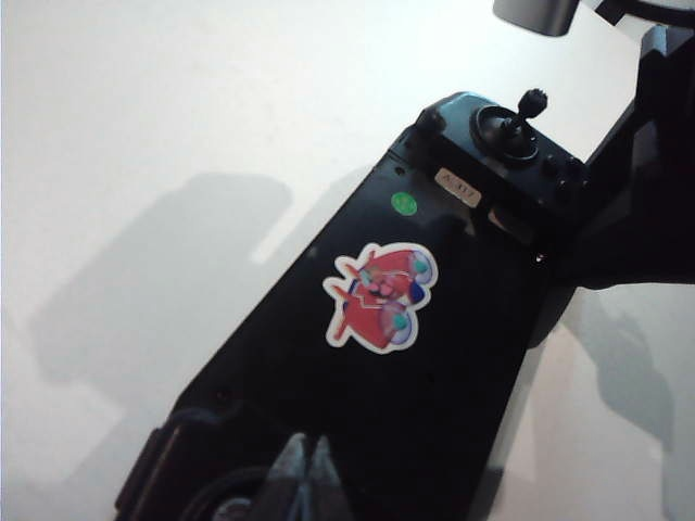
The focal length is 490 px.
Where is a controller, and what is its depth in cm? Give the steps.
Position in the image: (384, 347)
Opposite edges: (288, 270), (491, 442)
Apparent size = sqrt((491 - 288)**2 + (442 - 270)**2) = 266 px
Physical size ~ 7.8 cm
Depth = focal length * physical size / apparent size = 490 * 7.8 / 266 = 14.4 cm
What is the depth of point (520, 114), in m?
0.20
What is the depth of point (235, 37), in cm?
23.3
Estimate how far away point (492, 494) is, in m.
0.17
